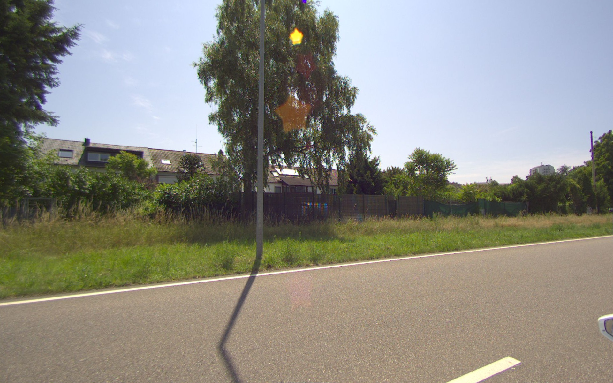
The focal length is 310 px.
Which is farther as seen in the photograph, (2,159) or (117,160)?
(117,160)

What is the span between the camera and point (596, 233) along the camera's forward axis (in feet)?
46.7

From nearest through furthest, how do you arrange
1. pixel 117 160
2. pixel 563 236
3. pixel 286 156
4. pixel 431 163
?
1. pixel 563 236
2. pixel 286 156
3. pixel 431 163
4. pixel 117 160

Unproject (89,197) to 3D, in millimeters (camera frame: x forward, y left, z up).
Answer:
(15077, 10526, -156)

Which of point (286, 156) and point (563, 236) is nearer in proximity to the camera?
point (563, 236)

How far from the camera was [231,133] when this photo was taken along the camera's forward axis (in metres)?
18.8

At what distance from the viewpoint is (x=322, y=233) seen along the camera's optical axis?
37.5 feet

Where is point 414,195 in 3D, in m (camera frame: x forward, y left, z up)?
(25.07, -8.44, -0.12)

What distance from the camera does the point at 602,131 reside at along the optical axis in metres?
54.8

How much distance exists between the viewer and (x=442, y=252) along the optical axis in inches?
350

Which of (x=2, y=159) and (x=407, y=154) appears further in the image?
(x=407, y=154)

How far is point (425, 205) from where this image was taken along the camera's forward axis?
25.7 m

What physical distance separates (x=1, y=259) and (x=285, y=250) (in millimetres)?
6005

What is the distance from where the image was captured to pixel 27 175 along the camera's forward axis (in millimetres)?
14510

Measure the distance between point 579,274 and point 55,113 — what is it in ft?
74.3

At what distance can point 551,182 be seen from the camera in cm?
3406

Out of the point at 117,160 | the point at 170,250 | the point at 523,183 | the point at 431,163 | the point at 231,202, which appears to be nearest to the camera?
the point at 170,250

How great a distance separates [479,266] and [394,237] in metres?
3.73

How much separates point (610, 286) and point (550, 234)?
8.76 meters

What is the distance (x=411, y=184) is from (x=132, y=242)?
22526 mm

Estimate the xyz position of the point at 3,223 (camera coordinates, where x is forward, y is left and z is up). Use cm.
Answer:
(795, 771, -73)

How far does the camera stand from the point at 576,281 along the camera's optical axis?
230 inches

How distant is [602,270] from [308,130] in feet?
56.8
